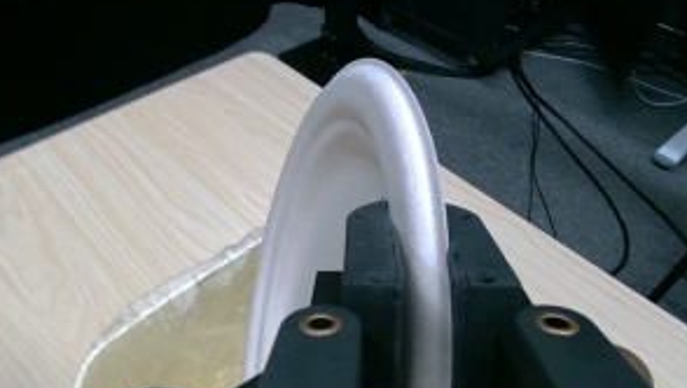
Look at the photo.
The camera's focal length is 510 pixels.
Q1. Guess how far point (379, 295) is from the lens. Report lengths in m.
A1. 0.075

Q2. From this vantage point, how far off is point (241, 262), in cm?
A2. 26.9

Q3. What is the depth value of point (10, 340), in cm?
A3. 38.1

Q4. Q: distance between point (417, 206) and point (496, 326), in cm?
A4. 2.4

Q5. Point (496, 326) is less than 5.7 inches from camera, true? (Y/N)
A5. Y

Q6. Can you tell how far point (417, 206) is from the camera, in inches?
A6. 3.5

